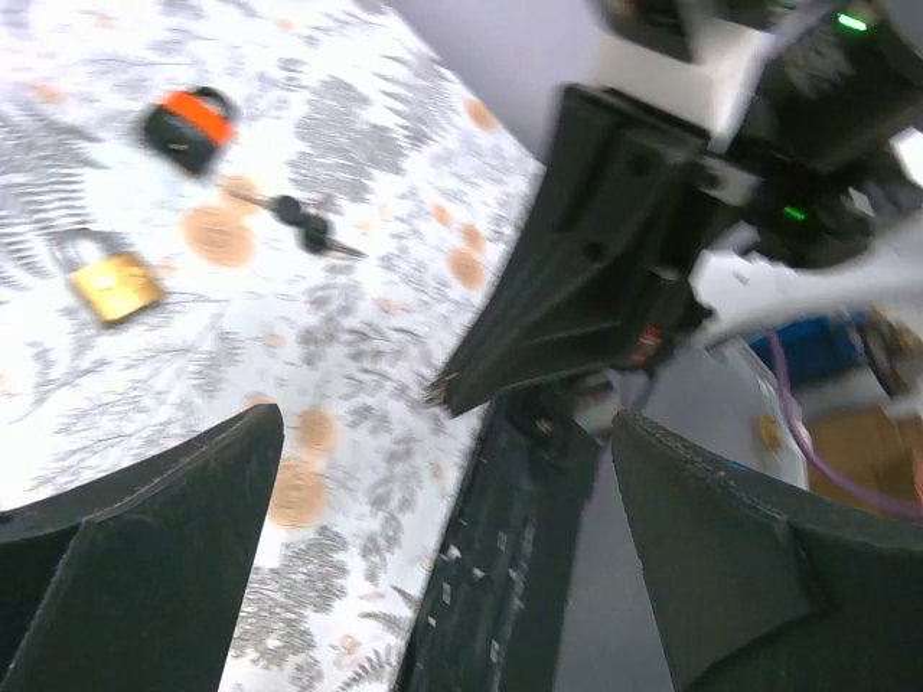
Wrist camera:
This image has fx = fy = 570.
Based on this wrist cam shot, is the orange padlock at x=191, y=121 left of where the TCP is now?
yes

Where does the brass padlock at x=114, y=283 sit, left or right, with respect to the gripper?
left

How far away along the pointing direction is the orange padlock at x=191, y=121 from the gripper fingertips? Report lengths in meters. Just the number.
0.255

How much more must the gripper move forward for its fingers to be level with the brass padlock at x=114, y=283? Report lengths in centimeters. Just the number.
14.0

